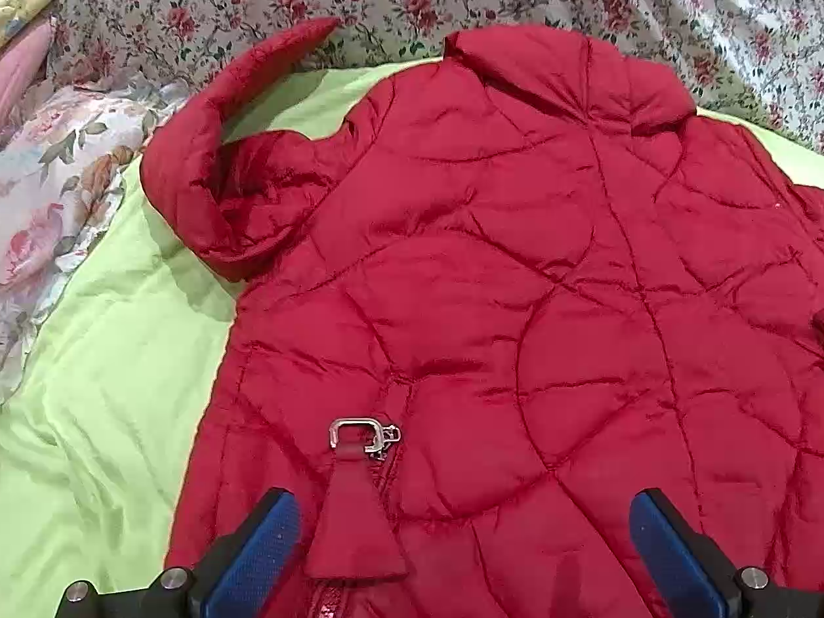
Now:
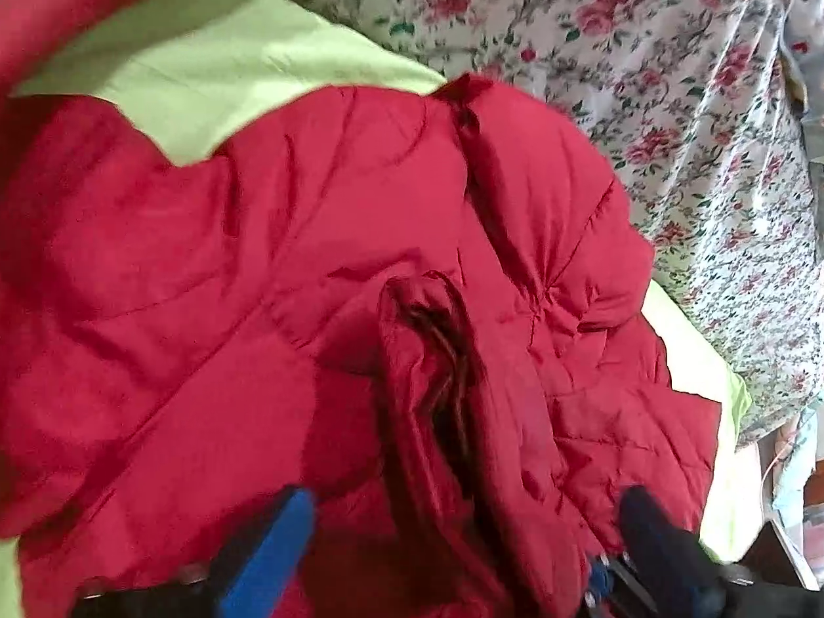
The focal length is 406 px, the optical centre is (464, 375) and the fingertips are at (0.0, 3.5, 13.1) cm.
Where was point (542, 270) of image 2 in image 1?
[572, 103]
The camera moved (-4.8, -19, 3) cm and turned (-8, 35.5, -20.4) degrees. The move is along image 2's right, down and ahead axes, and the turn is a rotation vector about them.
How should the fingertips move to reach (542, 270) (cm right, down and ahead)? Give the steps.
Match in image 1: (572, 103)
Lens distortion: too large to triangulate
Depth: about 24.2 cm
Right of the camera: about 4.8 cm
Down from the camera: about -6.5 cm
Offset = (right, down, depth) - fingertips = (4.8, -6.5, 24.2) - (0.0, 3.5, 13.1) = (4.8, -10.0, 11.1) cm
Would closing now pinch that exact spot? no
